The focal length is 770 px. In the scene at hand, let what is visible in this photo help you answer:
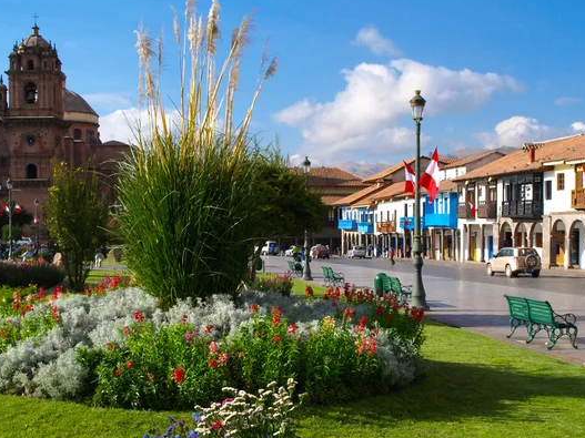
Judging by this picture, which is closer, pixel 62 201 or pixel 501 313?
pixel 501 313

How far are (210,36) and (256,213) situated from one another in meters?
2.14

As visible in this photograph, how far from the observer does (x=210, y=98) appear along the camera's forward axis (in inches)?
351

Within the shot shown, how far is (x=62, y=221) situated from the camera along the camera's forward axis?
73.1 ft

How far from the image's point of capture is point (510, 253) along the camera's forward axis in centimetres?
3655

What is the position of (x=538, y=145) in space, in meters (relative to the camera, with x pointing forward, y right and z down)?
(55.02, 17.72, -5.27)

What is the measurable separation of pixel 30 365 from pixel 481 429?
4403mm

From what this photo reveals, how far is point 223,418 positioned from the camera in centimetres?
444

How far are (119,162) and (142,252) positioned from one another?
1.21 metres

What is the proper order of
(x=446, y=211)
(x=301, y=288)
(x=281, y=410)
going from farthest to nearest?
1. (x=446, y=211)
2. (x=301, y=288)
3. (x=281, y=410)

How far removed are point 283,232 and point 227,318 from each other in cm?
1404

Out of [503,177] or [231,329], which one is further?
[503,177]

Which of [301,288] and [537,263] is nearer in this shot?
[301,288]

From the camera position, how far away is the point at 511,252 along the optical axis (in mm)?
36455

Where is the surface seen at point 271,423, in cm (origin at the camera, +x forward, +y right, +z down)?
(445, -12, 118)

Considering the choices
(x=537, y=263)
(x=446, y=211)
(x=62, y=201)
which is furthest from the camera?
(x=446, y=211)

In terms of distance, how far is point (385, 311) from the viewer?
9982 millimetres

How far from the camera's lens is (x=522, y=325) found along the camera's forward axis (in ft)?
49.9

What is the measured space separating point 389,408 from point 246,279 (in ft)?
8.99

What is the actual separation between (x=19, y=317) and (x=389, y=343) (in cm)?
438

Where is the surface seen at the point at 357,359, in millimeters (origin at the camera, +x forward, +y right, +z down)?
(7543, 644, 1386)

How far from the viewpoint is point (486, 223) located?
2191 inches

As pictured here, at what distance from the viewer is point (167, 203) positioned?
8280 millimetres
